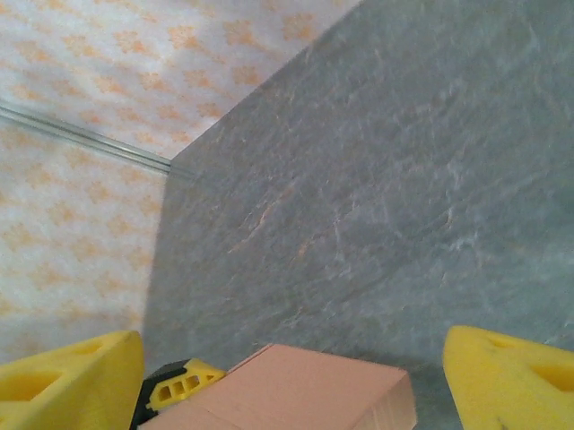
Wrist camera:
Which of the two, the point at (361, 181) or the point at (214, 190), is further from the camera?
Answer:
the point at (214, 190)
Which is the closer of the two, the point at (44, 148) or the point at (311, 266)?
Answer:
the point at (311, 266)
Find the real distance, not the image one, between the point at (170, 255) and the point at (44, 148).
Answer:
38.0cm
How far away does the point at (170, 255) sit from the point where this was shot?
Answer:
79.2cm
